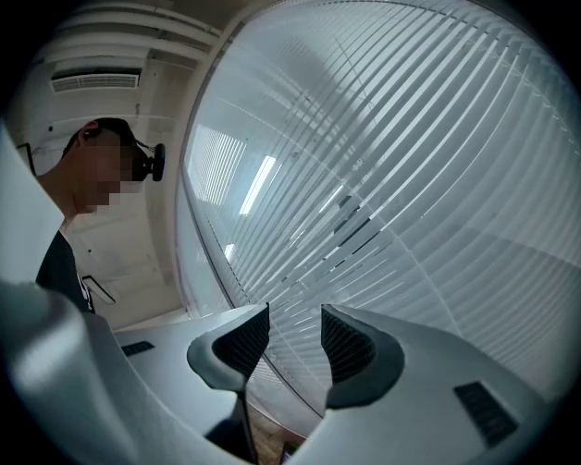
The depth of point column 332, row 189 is 19.7 cm.
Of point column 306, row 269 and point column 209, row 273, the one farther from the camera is point column 209, row 273.
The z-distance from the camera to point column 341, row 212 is 19.3 cm.
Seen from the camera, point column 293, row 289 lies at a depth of 27.3 cm.
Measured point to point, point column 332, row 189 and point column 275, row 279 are 22.4 cm apart.
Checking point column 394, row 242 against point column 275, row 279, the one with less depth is point column 394, row 242.
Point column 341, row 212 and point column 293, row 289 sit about 18.0 cm from each other.
